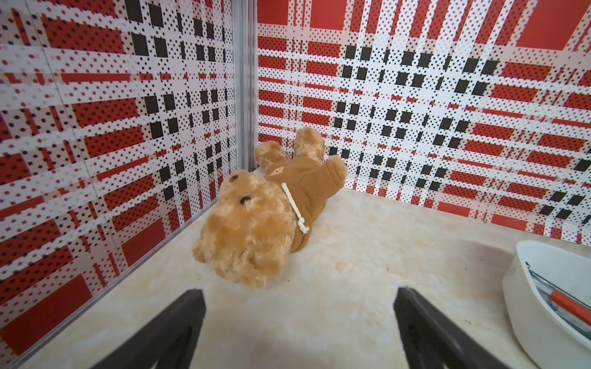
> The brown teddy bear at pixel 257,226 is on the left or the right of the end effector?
left
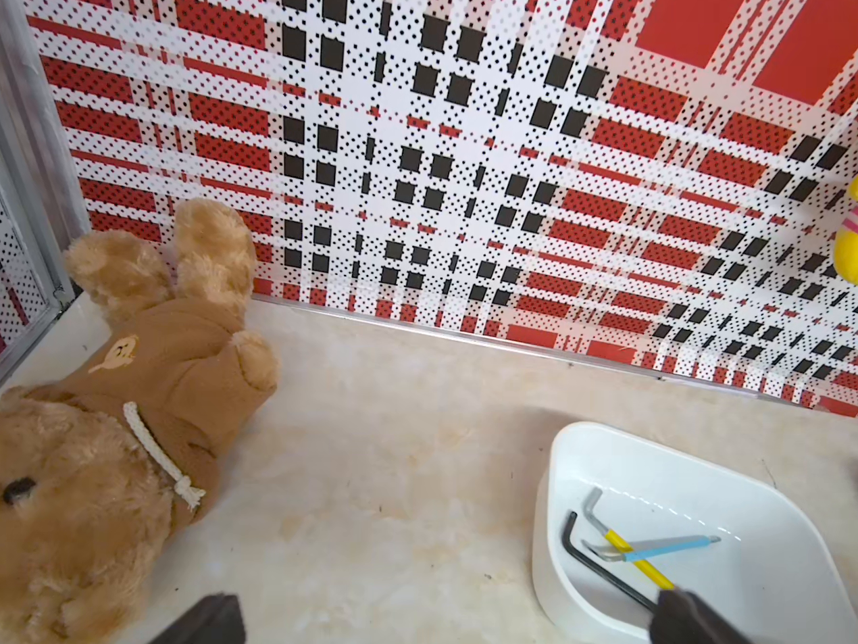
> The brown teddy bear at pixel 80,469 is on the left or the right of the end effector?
left
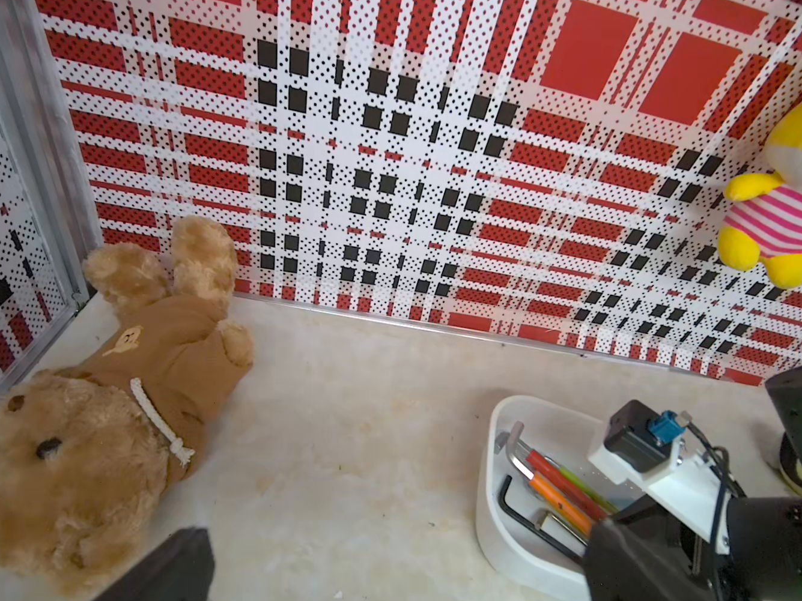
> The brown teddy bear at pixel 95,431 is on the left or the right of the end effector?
left
